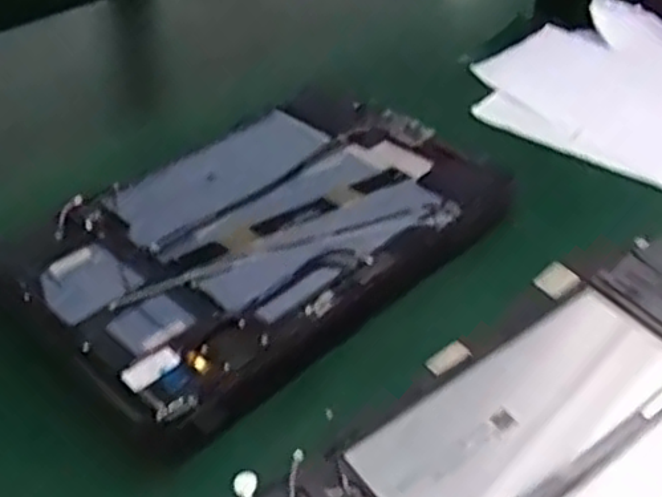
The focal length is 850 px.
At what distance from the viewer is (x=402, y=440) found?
31.4 cm

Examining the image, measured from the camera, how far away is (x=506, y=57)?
602mm

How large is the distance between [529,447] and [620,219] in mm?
209

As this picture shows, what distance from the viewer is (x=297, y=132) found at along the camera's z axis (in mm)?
495

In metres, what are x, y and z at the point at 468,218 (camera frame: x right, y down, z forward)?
(0.074, -0.016, 0.458)

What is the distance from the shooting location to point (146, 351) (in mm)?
362

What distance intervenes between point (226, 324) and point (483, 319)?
0.145 metres

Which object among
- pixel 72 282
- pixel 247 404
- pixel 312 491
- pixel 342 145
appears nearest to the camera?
pixel 312 491

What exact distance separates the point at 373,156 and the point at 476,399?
0.190 metres

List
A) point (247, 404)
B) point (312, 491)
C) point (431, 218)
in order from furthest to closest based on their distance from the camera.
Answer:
point (431, 218), point (247, 404), point (312, 491)

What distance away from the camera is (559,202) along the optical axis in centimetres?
47.7

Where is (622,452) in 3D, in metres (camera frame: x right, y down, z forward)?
(0.103, 0.072, 0.302)

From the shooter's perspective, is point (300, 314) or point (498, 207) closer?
point (300, 314)

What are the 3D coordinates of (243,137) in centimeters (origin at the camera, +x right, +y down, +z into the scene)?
(-5.1, -6.4, 49.0)

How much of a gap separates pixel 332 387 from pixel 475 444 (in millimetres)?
96

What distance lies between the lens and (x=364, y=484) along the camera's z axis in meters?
0.302

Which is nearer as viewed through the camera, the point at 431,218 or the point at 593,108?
the point at 431,218

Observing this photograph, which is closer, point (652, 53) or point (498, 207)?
point (498, 207)

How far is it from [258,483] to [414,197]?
0.587 ft

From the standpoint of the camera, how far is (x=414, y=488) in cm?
30.0

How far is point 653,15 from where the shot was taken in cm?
66.5

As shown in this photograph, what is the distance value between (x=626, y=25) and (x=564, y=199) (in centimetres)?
23.1

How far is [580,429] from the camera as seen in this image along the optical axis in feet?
1.025
